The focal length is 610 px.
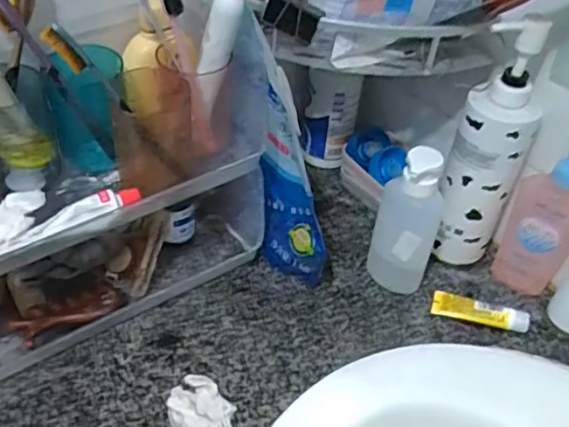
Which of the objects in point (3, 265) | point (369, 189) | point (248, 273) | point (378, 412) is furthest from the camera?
point (369, 189)

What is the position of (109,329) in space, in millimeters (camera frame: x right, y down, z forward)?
(-172, 114, 600)

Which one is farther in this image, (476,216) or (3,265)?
(476,216)

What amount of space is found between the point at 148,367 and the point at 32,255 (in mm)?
161

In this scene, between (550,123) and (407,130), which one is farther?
(407,130)

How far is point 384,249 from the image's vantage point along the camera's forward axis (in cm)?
63.8

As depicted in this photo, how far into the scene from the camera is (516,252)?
651 millimetres

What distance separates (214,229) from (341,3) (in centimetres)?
29.5

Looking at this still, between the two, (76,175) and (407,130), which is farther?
(407,130)

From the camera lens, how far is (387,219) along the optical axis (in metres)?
0.617

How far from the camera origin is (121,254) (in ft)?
2.109

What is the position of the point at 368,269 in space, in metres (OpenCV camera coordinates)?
(0.093, 0.063, 0.685)

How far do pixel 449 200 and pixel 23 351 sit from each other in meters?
0.447

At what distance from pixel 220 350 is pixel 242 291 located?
7.9 centimetres

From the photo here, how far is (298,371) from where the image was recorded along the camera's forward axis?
0.589 metres

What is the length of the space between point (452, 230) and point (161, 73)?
13.75 inches

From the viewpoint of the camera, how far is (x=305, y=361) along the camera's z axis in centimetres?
59.7

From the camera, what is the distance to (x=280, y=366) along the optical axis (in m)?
0.592

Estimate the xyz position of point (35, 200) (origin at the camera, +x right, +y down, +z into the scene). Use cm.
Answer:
(-21.6, -1.1, 52.6)

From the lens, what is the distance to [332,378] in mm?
579

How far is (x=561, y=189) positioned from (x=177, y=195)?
37.2cm

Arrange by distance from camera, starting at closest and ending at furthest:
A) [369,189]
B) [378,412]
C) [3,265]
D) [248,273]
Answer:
[3,265] < [378,412] < [248,273] < [369,189]

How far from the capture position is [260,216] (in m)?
0.662
